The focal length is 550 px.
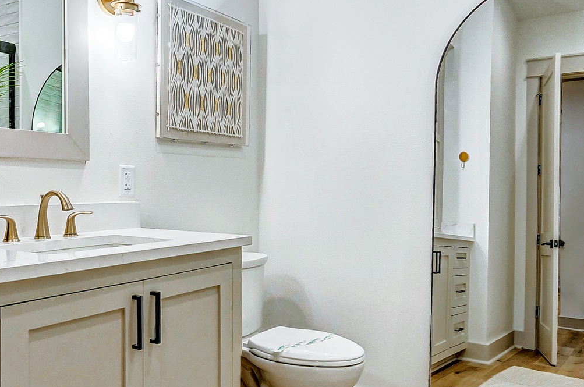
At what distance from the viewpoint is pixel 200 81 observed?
7.63 feet

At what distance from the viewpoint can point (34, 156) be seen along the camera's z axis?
165cm

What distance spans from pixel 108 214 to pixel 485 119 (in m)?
1.50

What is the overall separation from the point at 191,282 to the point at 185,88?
103 centimetres

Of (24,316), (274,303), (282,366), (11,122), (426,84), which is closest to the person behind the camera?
(24,316)

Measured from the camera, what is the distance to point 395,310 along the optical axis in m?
2.42

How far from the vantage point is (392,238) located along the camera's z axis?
2.43m

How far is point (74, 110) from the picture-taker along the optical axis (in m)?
1.78

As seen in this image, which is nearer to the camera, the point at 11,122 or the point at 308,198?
the point at 11,122

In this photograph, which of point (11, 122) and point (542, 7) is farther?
point (542, 7)

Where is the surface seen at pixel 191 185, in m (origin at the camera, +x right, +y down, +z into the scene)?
(-0.44, -0.03, 2.34)

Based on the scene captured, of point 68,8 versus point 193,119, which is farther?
point 193,119

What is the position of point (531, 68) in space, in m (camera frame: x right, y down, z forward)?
(0.89, -0.47, 2.14)

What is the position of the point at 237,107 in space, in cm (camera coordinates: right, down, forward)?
(-26, -40, 255)

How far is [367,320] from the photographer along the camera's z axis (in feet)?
8.18

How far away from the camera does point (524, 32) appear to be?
2.14 meters

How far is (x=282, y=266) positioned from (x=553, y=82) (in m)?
1.43

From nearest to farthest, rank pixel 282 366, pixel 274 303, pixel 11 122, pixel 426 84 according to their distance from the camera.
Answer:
pixel 11 122 < pixel 282 366 < pixel 426 84 < pixel 274 303

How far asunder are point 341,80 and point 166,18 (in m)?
0.86

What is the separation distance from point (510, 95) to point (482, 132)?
6.6 inches

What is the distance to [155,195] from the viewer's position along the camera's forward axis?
2.14 metres

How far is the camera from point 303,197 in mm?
2676

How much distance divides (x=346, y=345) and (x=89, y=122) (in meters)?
1.26
